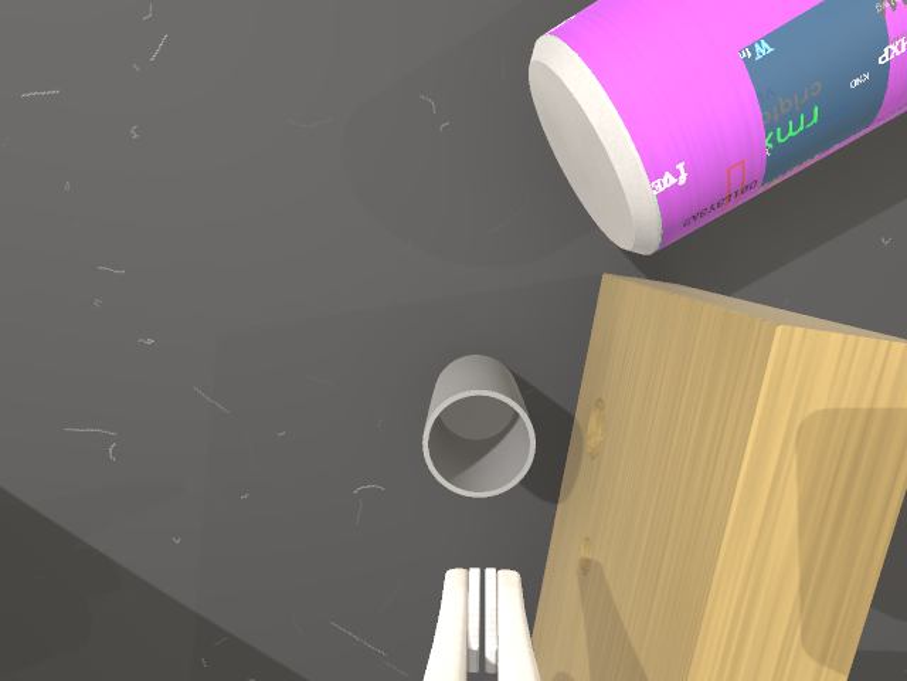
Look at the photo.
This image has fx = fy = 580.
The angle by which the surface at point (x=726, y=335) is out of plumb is 0 degrees.
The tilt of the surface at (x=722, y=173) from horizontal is 37 degrees.
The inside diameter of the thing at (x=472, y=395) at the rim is 2.8 cm.
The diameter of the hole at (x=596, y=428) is 1.9 cm.
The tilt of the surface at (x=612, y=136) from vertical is 45 degrees.
